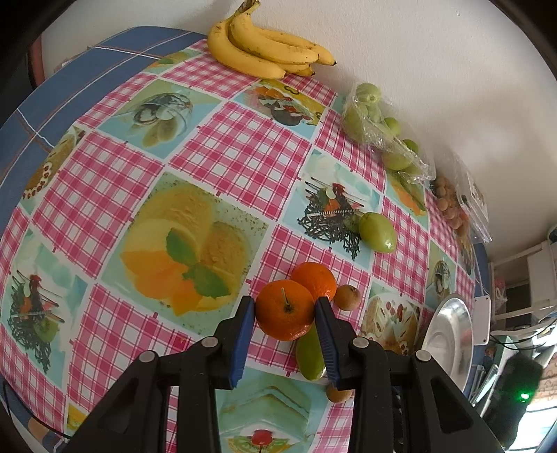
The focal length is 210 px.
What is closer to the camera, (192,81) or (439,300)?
(192,81)

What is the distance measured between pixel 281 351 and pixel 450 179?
52.7 cm

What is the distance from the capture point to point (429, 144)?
0.351 m

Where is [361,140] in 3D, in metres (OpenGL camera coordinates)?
(0.118, 0.155, -0.273)

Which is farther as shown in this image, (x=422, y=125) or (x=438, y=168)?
(x=438, y=168)

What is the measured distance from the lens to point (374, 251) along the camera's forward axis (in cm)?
23.3

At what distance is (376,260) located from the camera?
244mm

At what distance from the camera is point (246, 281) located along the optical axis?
17.9cm

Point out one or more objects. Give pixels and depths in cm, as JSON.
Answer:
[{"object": "mandarin", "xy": [285, 308], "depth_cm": 10.8}, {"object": "green fruit", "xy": [308, 355], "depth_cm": 15.1}, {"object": "bowl", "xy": [449, 335], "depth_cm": 27.6}]

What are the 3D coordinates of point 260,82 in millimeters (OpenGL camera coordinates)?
(-34, 256, -264)

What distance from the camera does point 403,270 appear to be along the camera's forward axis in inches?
10.24

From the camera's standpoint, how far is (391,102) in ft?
0.930

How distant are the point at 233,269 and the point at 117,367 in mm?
137

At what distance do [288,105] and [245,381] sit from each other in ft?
1.108

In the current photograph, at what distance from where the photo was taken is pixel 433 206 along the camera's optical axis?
0.357 metres

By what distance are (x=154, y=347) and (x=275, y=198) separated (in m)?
0.178

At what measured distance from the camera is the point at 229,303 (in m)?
0.168

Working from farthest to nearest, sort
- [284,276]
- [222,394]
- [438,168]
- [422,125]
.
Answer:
[438,168] → [422,125] → [284,276] → [222,394]
